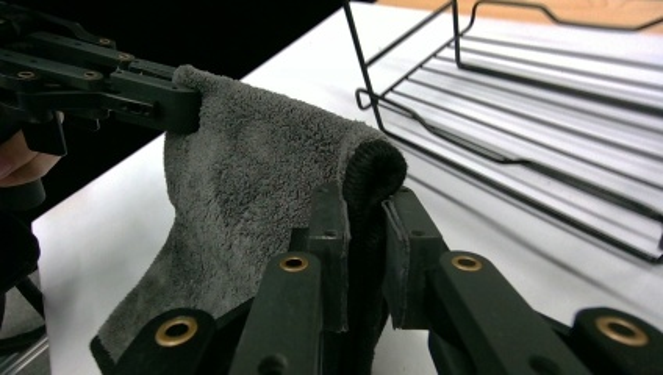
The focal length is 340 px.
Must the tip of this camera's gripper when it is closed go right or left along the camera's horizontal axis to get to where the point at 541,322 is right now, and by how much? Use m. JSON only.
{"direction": "right", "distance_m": 0.024}

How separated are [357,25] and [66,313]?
0.444m

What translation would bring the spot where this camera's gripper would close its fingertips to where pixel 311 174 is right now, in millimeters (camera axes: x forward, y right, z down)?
(13, -16, -11)

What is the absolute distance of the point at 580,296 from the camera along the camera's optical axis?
17.0 centimetres

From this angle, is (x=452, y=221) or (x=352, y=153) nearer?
(x=352, y=153)

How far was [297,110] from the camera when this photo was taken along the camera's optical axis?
0.136m

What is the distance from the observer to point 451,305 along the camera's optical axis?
0.061 meters

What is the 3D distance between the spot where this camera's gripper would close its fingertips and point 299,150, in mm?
36

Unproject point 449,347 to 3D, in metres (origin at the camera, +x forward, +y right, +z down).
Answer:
(0.063, 0.022, 0.030)

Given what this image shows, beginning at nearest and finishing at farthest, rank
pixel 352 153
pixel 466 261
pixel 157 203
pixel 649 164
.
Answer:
pixel 466 261 < pixel 352 153 < pixel 649 164 < pixel 157 203

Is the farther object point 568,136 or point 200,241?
point 568,136

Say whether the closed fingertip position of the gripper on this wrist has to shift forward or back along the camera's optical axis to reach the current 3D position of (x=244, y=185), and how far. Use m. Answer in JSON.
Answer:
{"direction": "forward", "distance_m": 0.043}

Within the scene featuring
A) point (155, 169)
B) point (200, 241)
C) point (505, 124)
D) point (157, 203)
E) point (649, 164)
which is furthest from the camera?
point (155, 169)

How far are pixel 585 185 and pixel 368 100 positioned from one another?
0.635 ft

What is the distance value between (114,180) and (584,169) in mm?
442

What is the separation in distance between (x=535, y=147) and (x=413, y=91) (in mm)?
124

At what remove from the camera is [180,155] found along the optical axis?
0.184 metres

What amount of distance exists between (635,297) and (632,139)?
0.111m

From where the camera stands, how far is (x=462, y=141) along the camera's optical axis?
262 millimetres

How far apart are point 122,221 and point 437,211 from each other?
29.5 cm

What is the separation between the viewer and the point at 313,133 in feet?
0.416

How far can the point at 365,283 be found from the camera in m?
0.094

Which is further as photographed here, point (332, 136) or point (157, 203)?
point (157, 203)

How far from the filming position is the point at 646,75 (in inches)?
9.76

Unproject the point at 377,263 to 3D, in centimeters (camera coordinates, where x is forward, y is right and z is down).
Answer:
(9.4, 1.3, 2.1)

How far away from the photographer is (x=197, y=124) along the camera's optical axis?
0.175 m

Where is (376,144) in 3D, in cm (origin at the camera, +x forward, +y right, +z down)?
(9.5, 1.3, -1.2)
